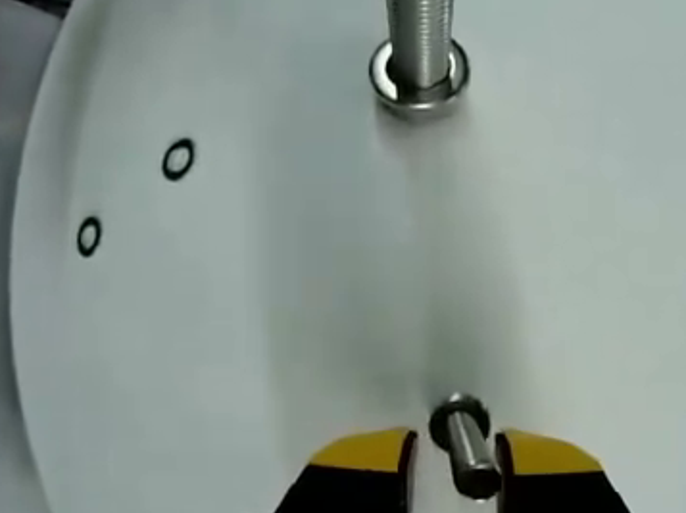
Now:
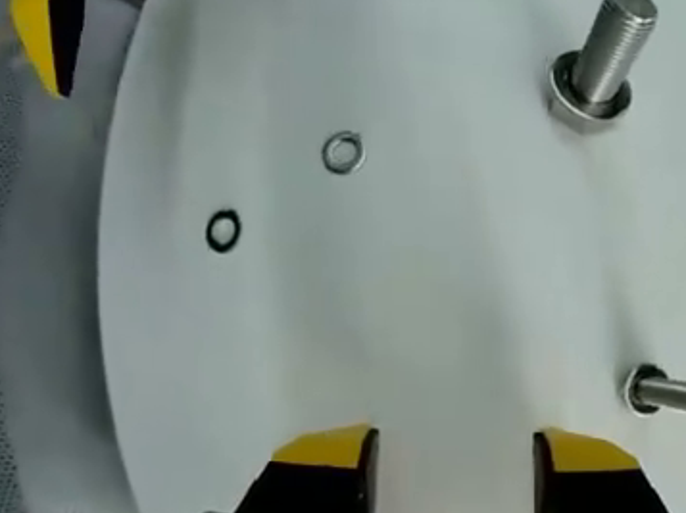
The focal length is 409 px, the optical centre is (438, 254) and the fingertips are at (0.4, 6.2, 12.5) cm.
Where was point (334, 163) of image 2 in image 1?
[172, 169]
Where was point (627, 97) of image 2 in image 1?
[461, 78]
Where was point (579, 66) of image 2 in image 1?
[397, 49]
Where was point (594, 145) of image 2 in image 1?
[432, 136]
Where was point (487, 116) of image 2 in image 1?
[315, 113]
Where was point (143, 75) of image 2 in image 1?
[54, 92]
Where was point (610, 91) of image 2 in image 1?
[436, 73]
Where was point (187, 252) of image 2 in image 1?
[65, 256]
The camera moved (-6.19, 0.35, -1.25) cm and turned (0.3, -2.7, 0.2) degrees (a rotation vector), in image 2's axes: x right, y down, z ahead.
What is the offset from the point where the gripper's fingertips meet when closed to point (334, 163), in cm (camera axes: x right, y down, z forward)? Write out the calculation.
Match in image 1: (172, 169)
Lens distortion: too large to triangulate
Depth by eye ≈ 16.2 cm
Right of the camera ≈ -4.3 cm
Down from the camera ≈ -3.7 cm
From the fingertips = (right, down, depth) - fingertips = (-4.3, -3.7, 16.2) - (0.4, 6.2, 12.5) = (-4.7, -9.9, 3.7) cm
Between the fingers? no
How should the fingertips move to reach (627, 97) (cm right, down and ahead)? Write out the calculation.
Match in image 1: (461, 78)
Lens distortion: too large to triangulate
Depth by eye ≈ 14.7 cm
Right of the camera ≈ 7.8 cm
Down from the camera ≈ -6.5 cm
From the fingertips = (right, down, depth) - fingertips = (7.8, -6.5, 14.7) - (0.4, 6.2, 12.5) = (7.4, -12.7, 2.2) cm
Between the fingers? no
